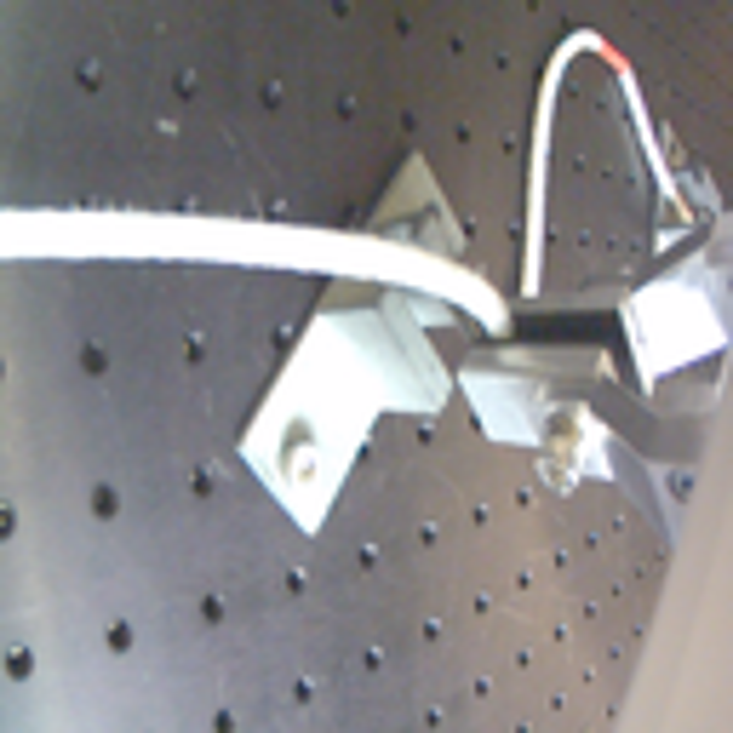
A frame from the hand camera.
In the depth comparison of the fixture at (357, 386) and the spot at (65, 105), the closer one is the spot at (65, 105).
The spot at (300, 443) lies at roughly 0.162 metres from the camera.
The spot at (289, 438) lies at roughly 0.162 metres from the camera.
